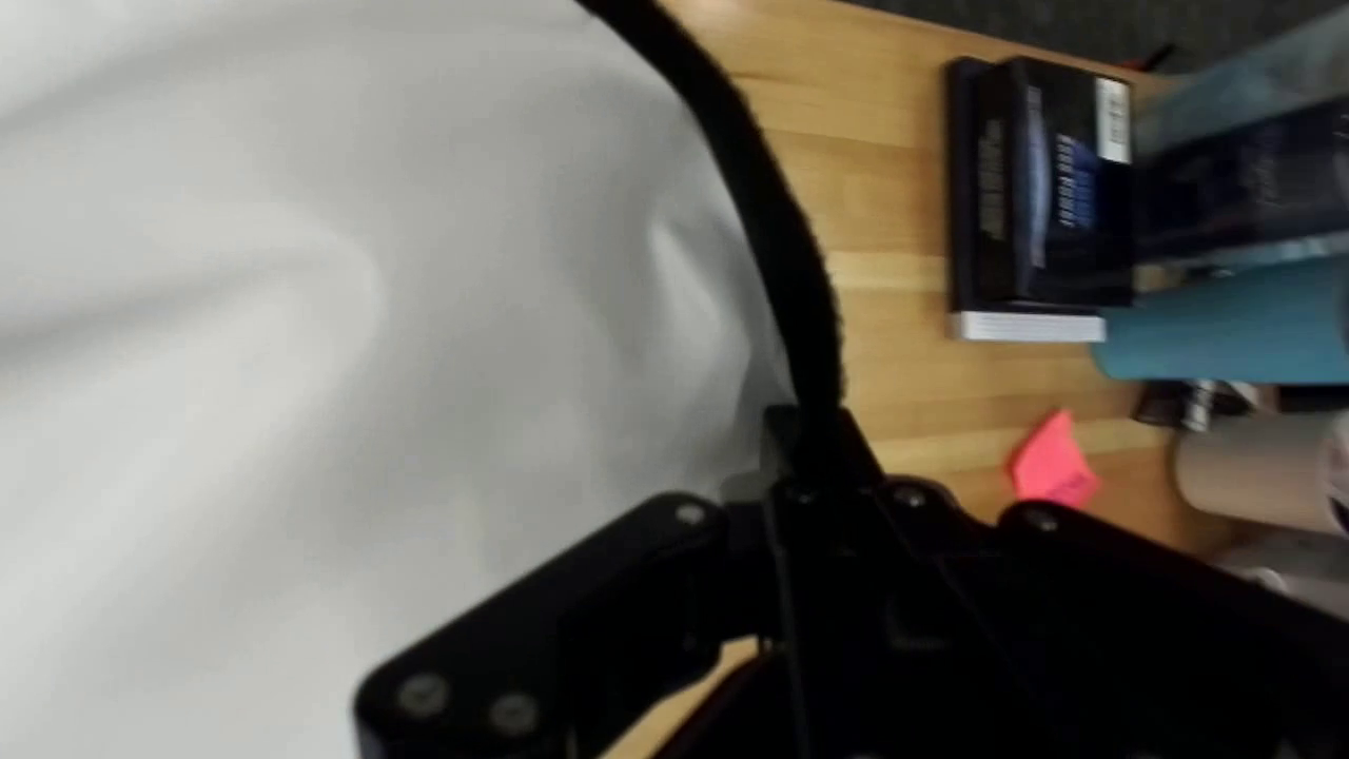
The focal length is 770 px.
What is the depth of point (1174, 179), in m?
0.587
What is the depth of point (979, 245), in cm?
53.9
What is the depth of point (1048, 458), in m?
0.597
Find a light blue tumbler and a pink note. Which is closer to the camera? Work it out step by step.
Light blue tumbler: pixel (1248, 328), depth ≈ 52.2 cm
Pink note: pixel (1051, 472), depth ≈ 59.9 cm
Comparison: 52.2 < 59.9
Closer to the camera: light blue tumbler
